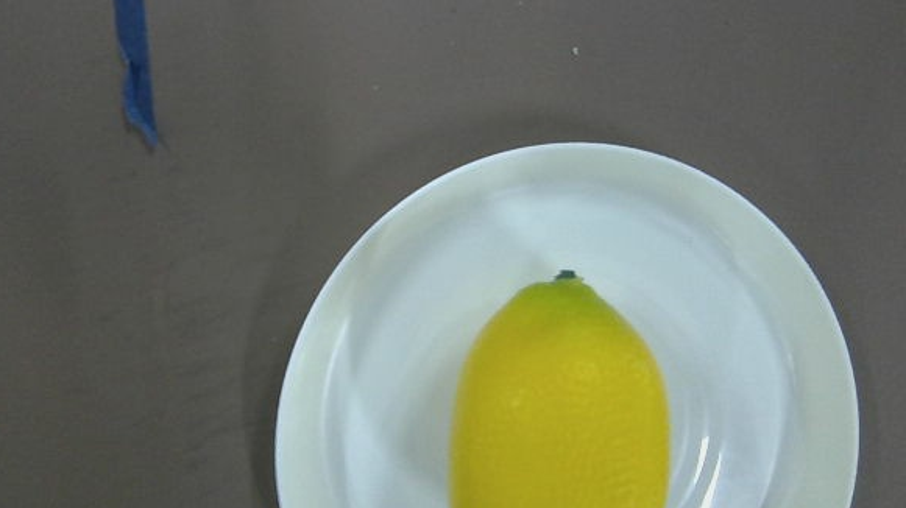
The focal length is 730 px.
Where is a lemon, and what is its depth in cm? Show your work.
Pixel: (560, 427)
Opposite edges: (456, 409), (666, 409)
Size in pixels = 666 − 456 = 210 px
Actual size ≈ 5.8 cm
Distance from the camera = focal length × actual size ÷ size in pixels = 730 × 5.8 ÷ 210 = 20.2 cm
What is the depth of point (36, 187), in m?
0.236
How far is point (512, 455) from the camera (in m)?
0.189
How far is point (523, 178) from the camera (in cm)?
23.5
